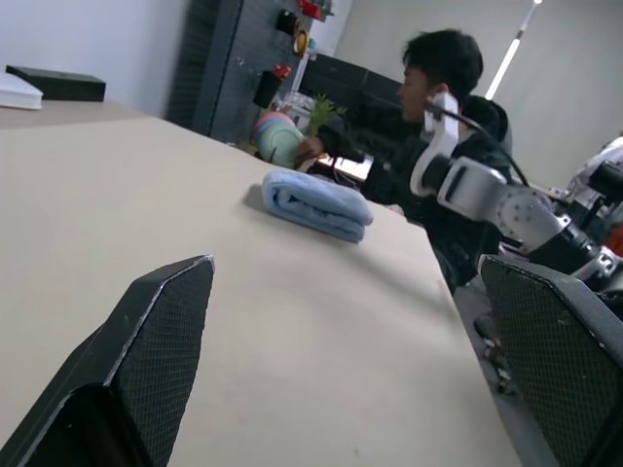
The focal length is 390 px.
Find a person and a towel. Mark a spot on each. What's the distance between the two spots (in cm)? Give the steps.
Person: at (448, 63), depth ≈ 90.0 cm
Towel: at (317, 203), depth ≈ 51.8 cm
Difference in the image plane ≈ 47.9 cm
Depth difference = 90.0 − 51.8 = 38.2 cm
Straight-line distance = √(difference in the image plane² + depth difference²) = √(47.9² + 38.2²) = 61.3 cm
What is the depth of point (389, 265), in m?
0.493
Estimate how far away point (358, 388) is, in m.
0.261
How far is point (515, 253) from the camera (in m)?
0.488
